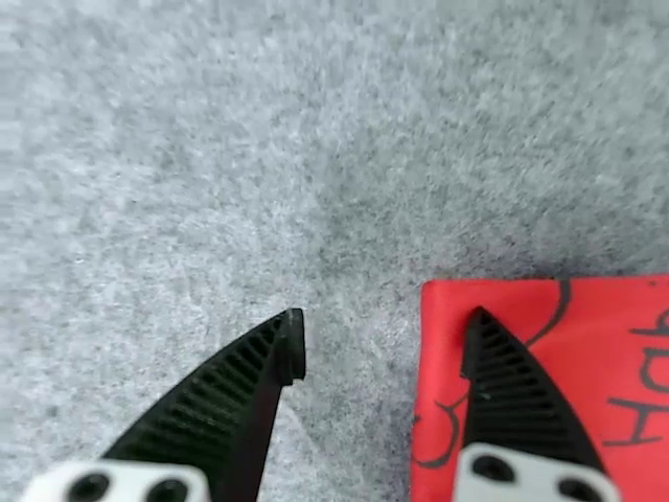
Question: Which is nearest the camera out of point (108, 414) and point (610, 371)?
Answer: point (610, 371)

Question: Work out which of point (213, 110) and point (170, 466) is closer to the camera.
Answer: point (170, 466)

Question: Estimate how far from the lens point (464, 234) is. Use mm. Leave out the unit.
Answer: 134

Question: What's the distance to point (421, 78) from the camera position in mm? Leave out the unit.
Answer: 121

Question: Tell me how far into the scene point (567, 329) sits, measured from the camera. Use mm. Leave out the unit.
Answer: 120

